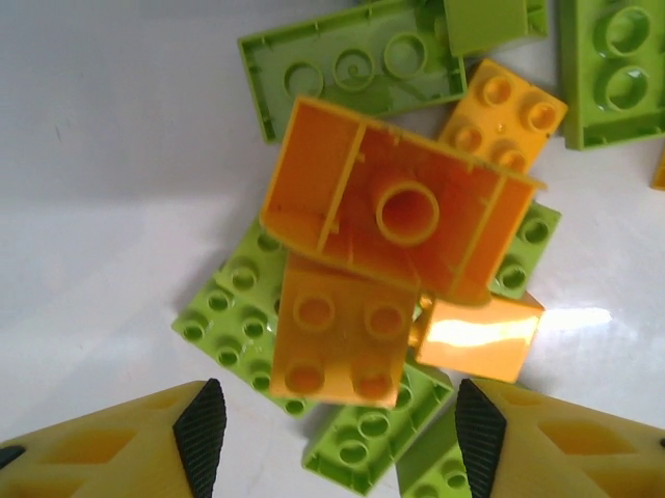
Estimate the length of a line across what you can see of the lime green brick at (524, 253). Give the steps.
Actual span ≈ 3.1 cm
Edges: (504, 295), (547, 208)
Span in the image = √((547 − 504)² + (295 − 208)²) = 97 px
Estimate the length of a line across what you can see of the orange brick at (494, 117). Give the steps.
Actual span ≈ 3.1 cm
Edges: (462, 99), (543, 145)
Span in the image = √((543 − 462)² + (145 − 99)²) = 93 px
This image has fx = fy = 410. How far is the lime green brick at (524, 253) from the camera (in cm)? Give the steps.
Distance = focal length × actual span ÷ span in the image = 410 × 3.1 ÷ 97 = 13.1 cm
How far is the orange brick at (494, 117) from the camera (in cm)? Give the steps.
Distance = focal length × actual span ÷ span in the image = 410 × 3.1 ÷ 93 = 13.7 cm
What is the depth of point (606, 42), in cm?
11.7
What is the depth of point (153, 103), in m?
0.14
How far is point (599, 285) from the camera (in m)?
0.15
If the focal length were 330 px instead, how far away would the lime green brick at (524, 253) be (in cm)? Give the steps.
Distance = focal length × actual span ÷ span in the image = 330 × 3.1 ÷ 97 = 10.5 cm
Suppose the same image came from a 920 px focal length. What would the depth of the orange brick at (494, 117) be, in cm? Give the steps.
Distance = focal length × actual span ÷ span in the image = 920 × 3.1 ÷ 93 = 30.7 cm
